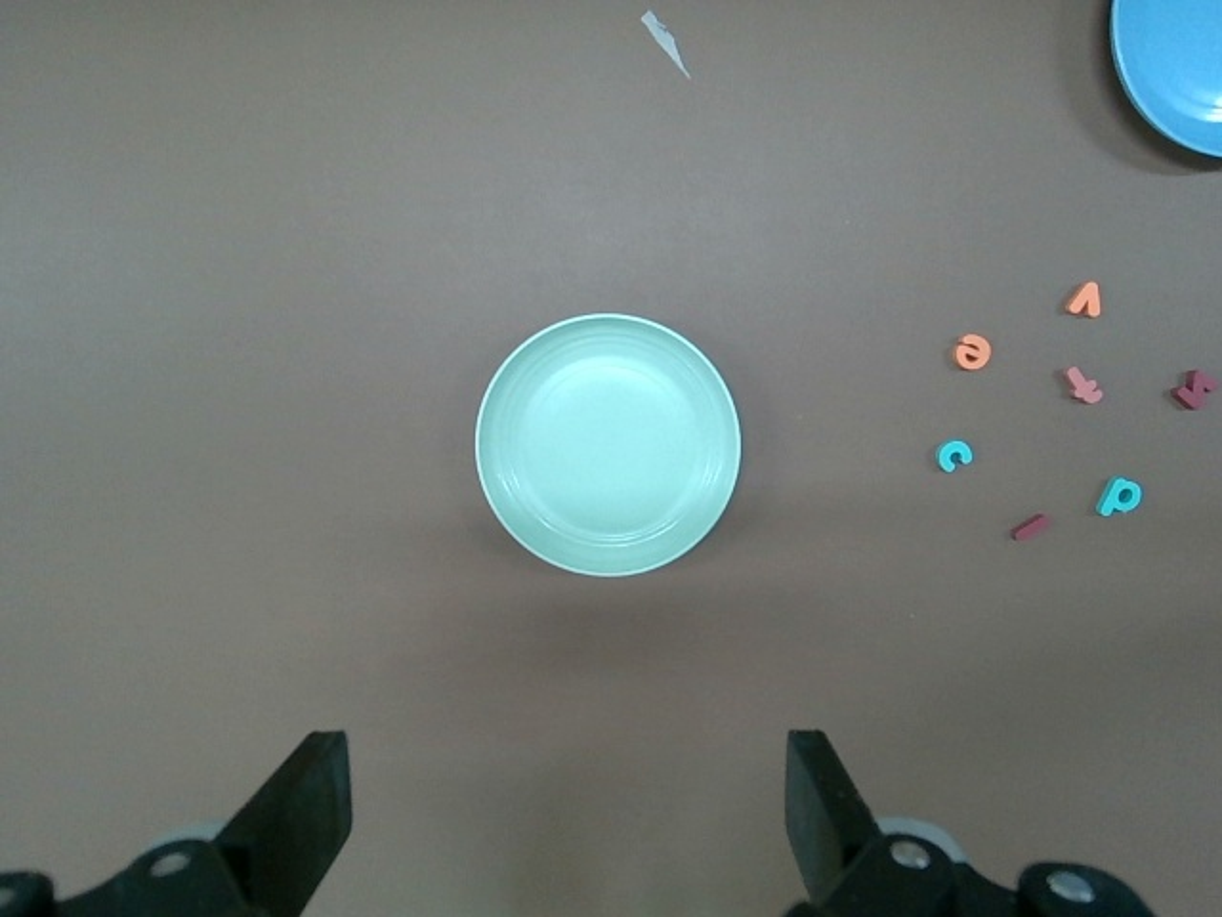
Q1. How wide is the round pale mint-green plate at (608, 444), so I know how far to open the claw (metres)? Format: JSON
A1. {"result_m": 0.197}

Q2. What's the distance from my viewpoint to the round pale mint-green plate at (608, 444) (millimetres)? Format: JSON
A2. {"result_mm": 574}

